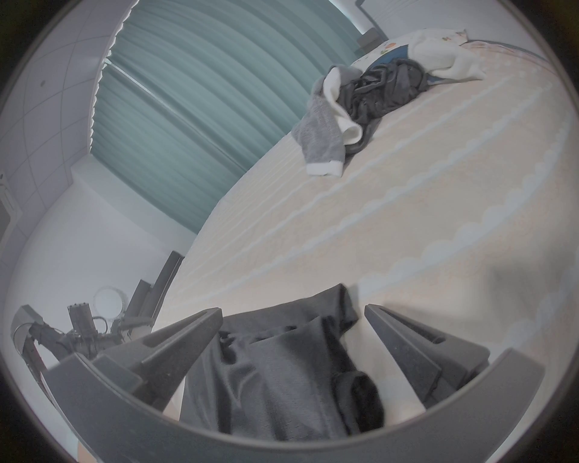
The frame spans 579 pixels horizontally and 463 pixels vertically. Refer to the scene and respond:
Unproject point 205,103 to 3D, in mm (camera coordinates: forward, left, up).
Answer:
(1105, 792, 1212)

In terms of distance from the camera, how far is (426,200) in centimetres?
11.2

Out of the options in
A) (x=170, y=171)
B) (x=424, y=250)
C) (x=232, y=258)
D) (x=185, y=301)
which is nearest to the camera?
(x=424, y=250)

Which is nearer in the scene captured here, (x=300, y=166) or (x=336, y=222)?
(x=336, y=222)

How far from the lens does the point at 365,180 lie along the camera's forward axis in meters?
0.186

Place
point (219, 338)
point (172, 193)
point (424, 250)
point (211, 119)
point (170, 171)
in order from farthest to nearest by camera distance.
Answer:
point (172, 193) > point (170, 171) > point (211, 119) > point (219, 338) > point (424, 250)

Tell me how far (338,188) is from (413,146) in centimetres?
11.7

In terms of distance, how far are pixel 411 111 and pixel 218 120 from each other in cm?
163.9

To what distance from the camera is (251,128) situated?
1.313 metres

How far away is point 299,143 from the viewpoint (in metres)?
0.313

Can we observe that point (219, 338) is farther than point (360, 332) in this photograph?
Yes

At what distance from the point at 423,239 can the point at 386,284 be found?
0.047 m

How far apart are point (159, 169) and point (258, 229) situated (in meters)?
2.215

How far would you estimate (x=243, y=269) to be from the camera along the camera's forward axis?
0.284 metres

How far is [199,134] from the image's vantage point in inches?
52.19

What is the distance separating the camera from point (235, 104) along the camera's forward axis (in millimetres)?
1140

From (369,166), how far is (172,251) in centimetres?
276.0

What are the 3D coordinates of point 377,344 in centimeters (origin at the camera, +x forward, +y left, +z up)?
(8.4, -6.0, -7.6)

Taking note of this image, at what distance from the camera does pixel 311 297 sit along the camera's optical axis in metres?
0.131

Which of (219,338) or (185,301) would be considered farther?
(185,301)

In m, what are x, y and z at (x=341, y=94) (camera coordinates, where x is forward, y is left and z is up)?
(0.217, -0.094, 0.247)

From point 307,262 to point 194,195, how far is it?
7.285 feet

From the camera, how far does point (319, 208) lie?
22.3 centimetres
